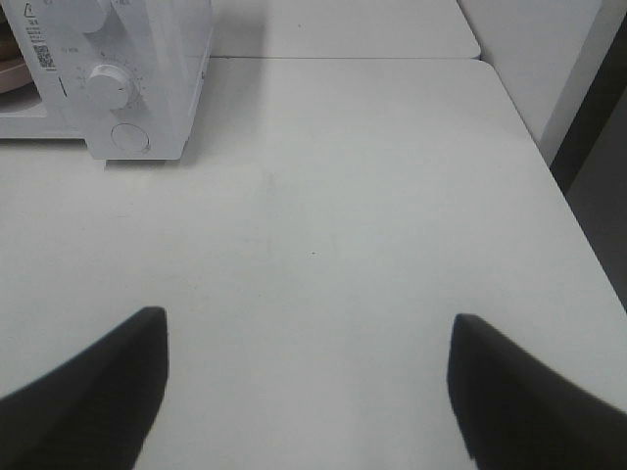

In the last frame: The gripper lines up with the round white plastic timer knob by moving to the left.
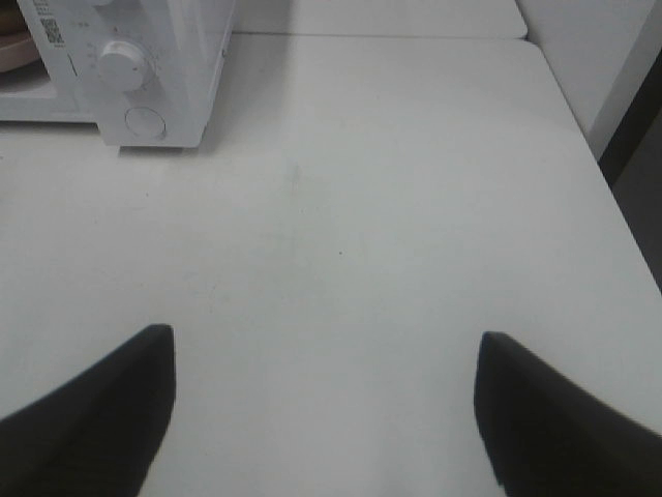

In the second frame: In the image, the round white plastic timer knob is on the left.
